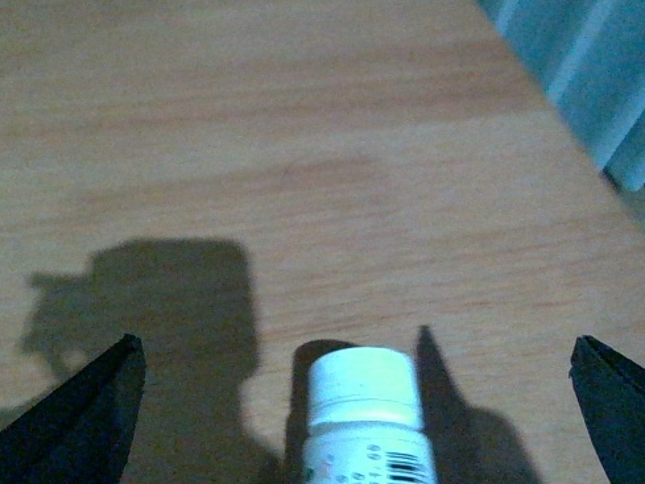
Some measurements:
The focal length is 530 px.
> I'd like the distance from the camera to the bottle at (367,449). Report lengths in cm. Number only.
10.8
> Depth to the spot at pixel (86,19), please. Report lengths in cm. Number only.
23.9
> What's the camera-distance offset of the spot at pixel (395,34) beyond the spot at pixel (508,356) (cm)? Number only.
10.1
> Any idea how far the bottle at (367,449) is from the spot at pixel (606,467) (cm)? Number only.
4.4
> By how much does the camera's distance to the spot at pixel (267,99) exceed its distance to the spot at pixel (606,467) (cm)? Number only.
12.3
